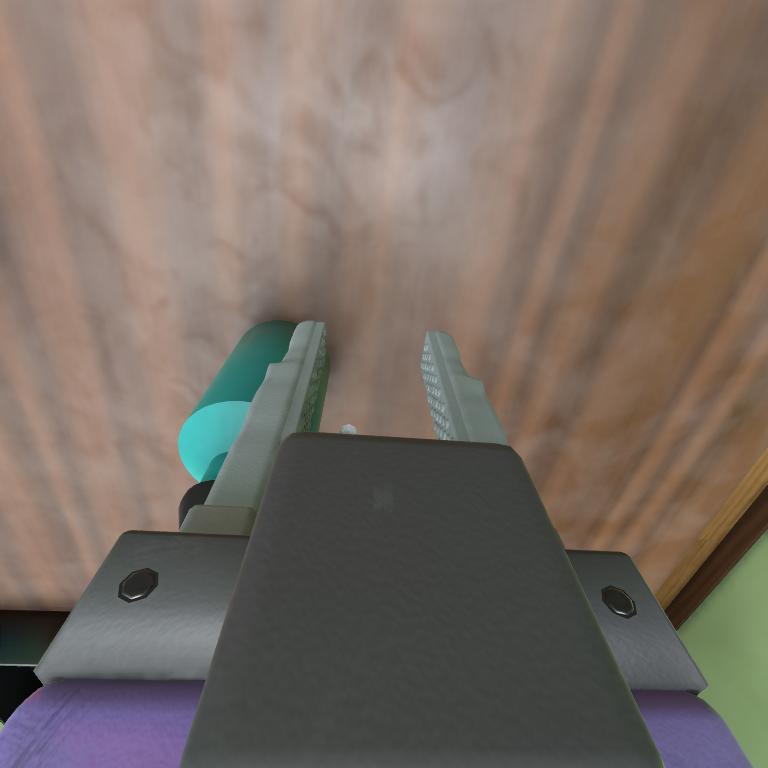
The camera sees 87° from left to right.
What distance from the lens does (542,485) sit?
326mm

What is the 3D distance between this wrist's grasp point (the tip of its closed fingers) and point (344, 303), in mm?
83

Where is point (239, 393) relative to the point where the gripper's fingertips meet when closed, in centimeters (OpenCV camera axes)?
(-5.8, 2.1, 0.4)

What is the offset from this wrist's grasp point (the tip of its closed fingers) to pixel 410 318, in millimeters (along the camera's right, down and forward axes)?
(20, -24, 80)

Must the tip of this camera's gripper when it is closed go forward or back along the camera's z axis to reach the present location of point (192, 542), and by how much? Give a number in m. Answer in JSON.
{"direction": "back", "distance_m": 0.108}

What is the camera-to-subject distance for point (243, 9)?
0.172 metres

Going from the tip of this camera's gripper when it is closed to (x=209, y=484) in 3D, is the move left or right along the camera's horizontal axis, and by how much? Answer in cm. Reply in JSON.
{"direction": "left", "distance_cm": 6.0}

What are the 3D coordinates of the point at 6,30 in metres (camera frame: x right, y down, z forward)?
(-0.164, -0.154, 0.174)

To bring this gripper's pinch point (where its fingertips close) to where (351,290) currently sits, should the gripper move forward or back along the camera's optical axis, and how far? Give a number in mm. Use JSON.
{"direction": "forward", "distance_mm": 70}

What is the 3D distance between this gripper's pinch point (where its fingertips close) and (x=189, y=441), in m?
0.090

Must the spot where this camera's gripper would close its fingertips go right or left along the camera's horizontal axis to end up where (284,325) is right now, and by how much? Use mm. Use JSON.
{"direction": "left", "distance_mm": 55}

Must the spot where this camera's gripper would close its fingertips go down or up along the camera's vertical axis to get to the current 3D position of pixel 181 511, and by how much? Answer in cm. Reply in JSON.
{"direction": "down", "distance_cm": 6.3}

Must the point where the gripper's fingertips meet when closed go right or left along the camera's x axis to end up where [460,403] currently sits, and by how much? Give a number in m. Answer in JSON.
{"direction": "right", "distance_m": 0.026}

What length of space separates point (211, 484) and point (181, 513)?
0.014 meters

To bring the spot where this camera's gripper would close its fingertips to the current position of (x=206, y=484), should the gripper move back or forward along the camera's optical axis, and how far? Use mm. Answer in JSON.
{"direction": "back", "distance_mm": 22}

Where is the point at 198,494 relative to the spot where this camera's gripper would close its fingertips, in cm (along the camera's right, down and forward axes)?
(-6.3, 5.6, -2.4)

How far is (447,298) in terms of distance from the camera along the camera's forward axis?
242mm

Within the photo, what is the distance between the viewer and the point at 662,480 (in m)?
0.326
